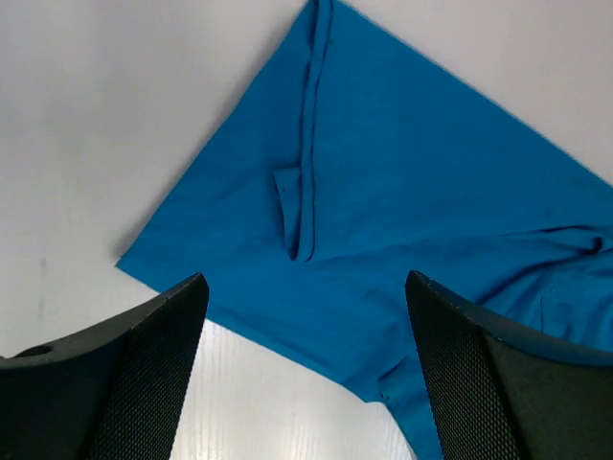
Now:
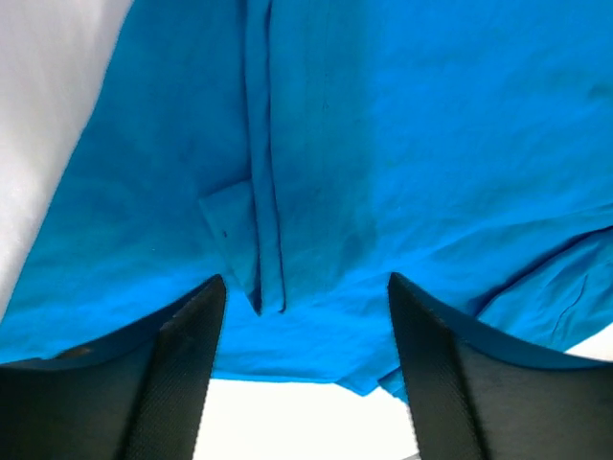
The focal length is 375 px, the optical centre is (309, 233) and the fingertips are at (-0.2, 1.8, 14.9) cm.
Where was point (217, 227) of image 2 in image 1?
[279, 188]
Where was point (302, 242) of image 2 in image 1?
[327, 206]
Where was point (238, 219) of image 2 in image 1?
[291, 184]
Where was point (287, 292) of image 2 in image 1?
[316, 237]
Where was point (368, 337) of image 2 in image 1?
[370, 329]
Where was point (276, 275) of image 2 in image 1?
[310, 222]
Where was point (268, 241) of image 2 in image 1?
[307, 200]
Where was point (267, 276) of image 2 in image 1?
[304, 222]
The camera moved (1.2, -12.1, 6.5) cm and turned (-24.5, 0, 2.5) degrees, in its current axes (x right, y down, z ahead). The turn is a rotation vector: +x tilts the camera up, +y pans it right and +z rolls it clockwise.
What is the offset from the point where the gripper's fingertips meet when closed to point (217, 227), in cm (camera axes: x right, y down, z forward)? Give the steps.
Same point in image 1: (279, 188)
Lens distortion: small
Without the rotation = (279, 188) rotated by (24.5, 0, -2.5) degrees = (268, 6)
Shift in y = 6 - 227 = -221 px
Pixels from centre = 6 - 233 = -227 px
Depth = (focal length * move down - pixels from centre * move ahead) / shift = (375 * (-12.1) - (-227) * 6.5) / (-221) = (-4537.5 - (-1475.5)) / (-221) = -3062 / (-221) = 13.9 cm
Right of the camera = (x - centre x) * depth / focal length = (217 - 309) * 13.9 / 375 = -3.4 cm
Down from the camera = (y - centre y) * depth / focal length = (227 - 233) * 13.9 / 375 = -0.2 cm
From the fingertips = (right, down, depth) - fingertips = (-3.4, -0.2, 13.9) - (-0.2, 1.8, 14.9) = (-3.2, -2.0, -1.0) cm
Is that point where the fingertips would close? no
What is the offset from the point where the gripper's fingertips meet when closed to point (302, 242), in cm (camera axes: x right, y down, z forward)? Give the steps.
Same point in image 1: (327, 206)
Lens distortion: small
Without the rotation = (327, 206) rotated by (24.5, 0, -2.5) degrees = (324, 28)
Shift in y = 28 - 242 = -214 px
Pixels from centre = 28 - 233 = -205 px
Depth = (focal length * move down - pixels from centre * move ahead) / shift = (375 * (-12.1) - (-205) * 6.5) / (-214) = (-4537.5 - (-1332.5)) / (-214) = -3205 / (-214) = 15.0 cm
Right of the camera = (x - centre x) * depth / focal length = (302 - 309) * 15.0 / 375 = -0.3 cm
Down from the camera = (y - centre y) * depth / focal length = (242 - 233) * 15.0 / 375 = 0.4 cm
From the fingertips = (right, down, depth) - fingertips = (-0.3, 0.4, 15.0) - (-0.2, 1.8, 14.9) = (-0.1, -1.4, 0.1) cm
Is that point where the fingertips would close? maybe
